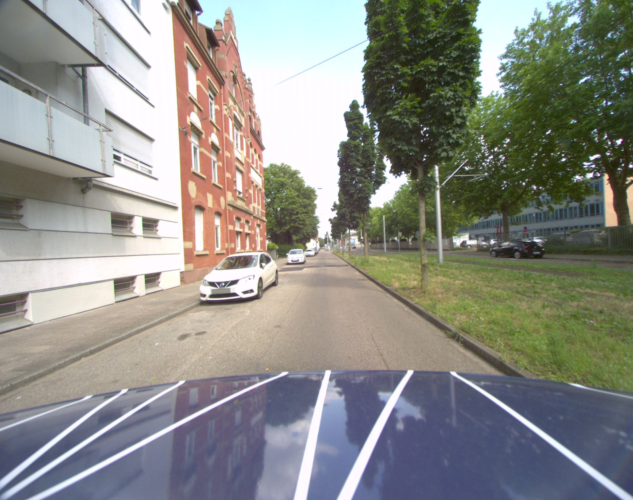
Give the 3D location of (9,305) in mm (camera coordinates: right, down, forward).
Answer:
(-6422, 1172, 5458)

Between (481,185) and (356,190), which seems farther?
(481,185)

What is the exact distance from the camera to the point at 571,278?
8497 mm

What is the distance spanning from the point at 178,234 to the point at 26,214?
17.8 feet

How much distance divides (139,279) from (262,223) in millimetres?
17050

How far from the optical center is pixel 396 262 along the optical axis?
1967cm

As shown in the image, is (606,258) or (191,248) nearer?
(191,248)

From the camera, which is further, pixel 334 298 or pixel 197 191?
pixel 197 191

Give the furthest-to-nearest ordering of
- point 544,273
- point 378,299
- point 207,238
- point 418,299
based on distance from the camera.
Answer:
point 207,238, point 544,273, point 378,299, point 418,299

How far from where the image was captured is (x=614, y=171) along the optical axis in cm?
1631

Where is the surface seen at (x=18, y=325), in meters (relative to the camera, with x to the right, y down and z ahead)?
(-6.37, 1.63, 5.57)

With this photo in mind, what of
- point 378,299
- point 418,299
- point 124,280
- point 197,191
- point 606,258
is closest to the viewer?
point 418,299

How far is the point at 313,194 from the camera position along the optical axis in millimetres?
44783

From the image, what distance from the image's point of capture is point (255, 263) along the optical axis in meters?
9.34

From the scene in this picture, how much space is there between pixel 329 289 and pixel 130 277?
22.3 ft

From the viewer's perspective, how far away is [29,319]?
18.5 feet

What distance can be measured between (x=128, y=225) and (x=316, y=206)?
4050 cm

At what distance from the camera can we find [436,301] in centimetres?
595

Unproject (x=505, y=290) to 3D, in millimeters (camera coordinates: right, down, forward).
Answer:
(5773, 1231, 7123)

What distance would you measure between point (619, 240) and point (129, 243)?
28.4 meters

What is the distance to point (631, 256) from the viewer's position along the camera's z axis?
14502mm

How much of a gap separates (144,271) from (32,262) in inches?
133

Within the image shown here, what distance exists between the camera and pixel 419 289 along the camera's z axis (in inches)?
292
